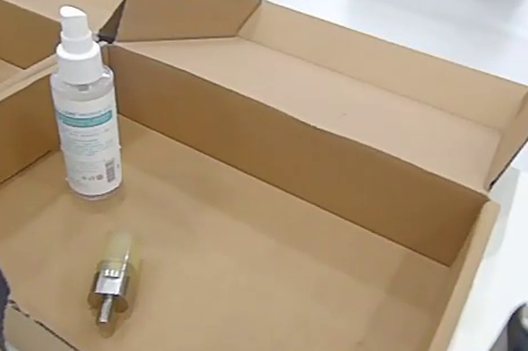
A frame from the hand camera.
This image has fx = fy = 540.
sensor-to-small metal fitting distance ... 12.8 inches
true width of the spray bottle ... 1.6 inches
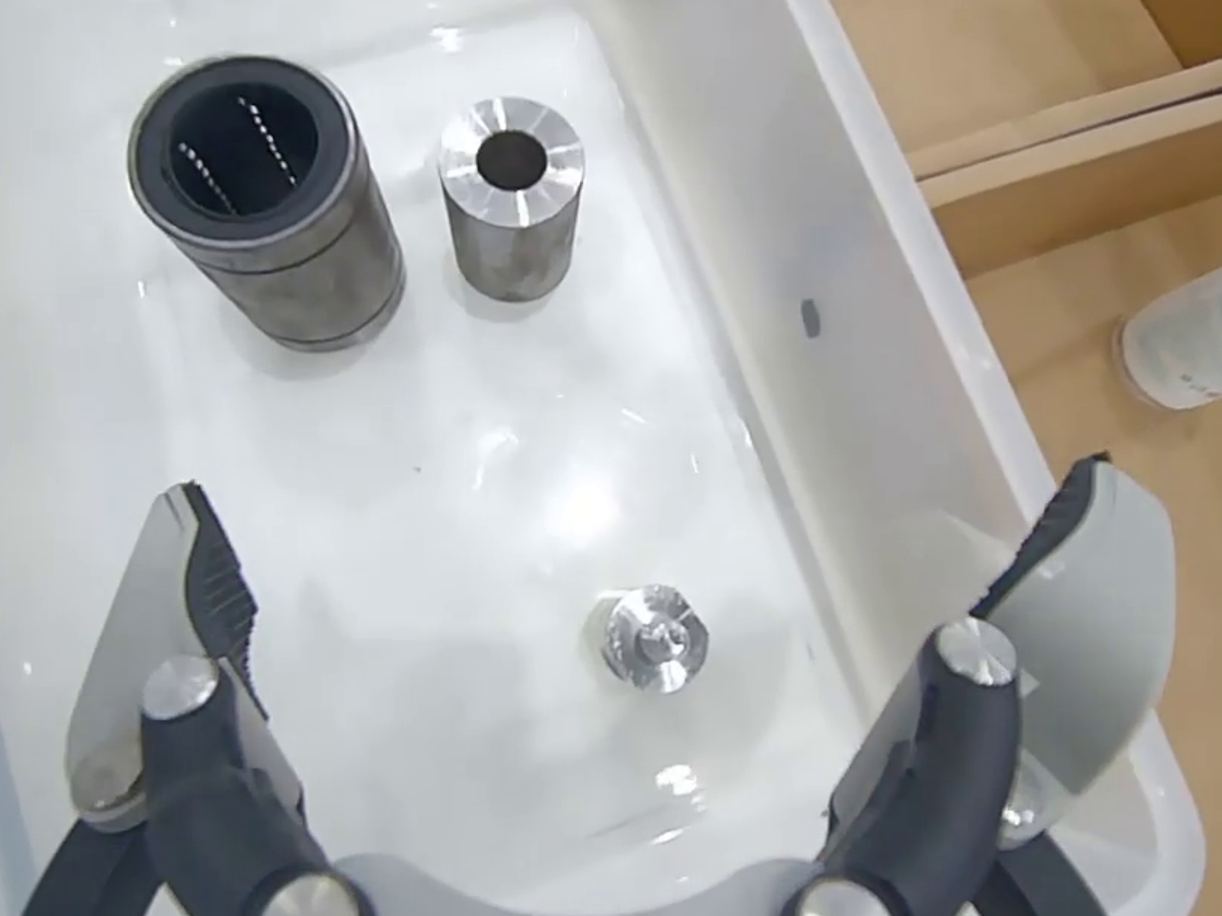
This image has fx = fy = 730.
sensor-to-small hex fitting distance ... 8.0 inches
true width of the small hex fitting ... 1.2 inches
